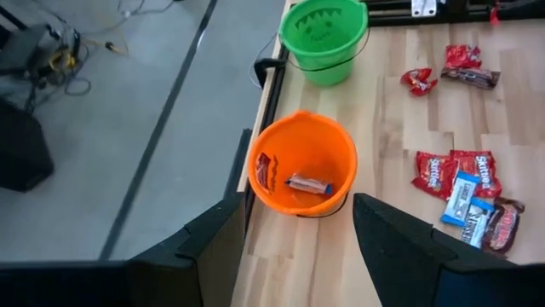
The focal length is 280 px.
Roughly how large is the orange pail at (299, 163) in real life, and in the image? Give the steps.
Physical size ~ 16.8 cm
Edges: (251, 151), (354, 177)
Size in pixels = sqrt((354 - 251)**2 + (177 - 151)**2) = 106 px
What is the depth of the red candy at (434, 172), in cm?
52.4
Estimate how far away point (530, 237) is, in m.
0.423
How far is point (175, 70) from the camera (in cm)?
207.0
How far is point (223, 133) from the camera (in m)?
1.715
